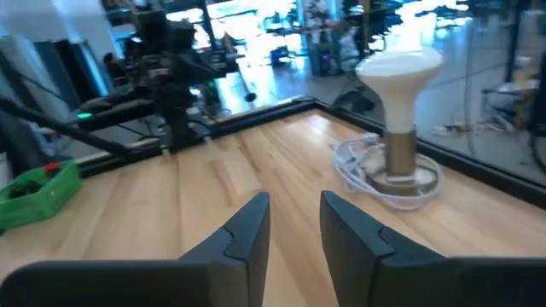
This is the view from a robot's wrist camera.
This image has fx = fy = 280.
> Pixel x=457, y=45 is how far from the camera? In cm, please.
454.1 centimetres or so.
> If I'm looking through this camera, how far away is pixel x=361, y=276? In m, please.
About 0.070 metres from the camera.
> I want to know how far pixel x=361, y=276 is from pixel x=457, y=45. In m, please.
I get 5.738 metres.
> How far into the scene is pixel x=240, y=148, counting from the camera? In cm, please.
Roughly 62.3 centimetres.
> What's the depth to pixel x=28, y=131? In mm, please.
Around 638 millimetres.
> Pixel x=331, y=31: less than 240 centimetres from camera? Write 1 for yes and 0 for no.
0
